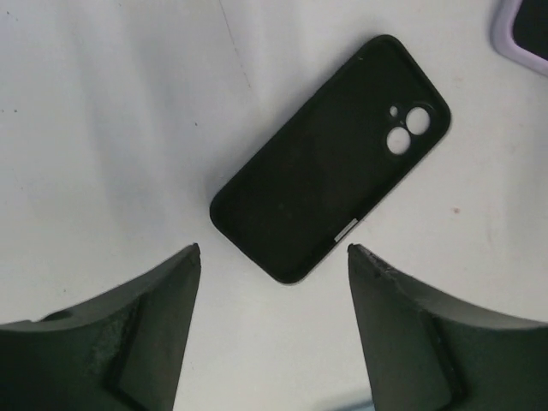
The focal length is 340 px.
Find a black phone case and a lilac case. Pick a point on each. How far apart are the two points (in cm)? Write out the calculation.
Black phone case: pixel (320, 175), depth ≈ 20.6 cm
Lilac case: pixel (505, 43), depth ≈ 20.4 cm
Difference in the image plane ≈ 14.0 cm
Depth difference = 20.6 - 20.4 = 0.2 cm
Total distance = √(difference in the image plane² + depth difference²) = √(14.0² + 0.2²) = 14.0 cm
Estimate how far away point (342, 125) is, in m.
0.203
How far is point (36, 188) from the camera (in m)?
0.186
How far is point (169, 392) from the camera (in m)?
0.106
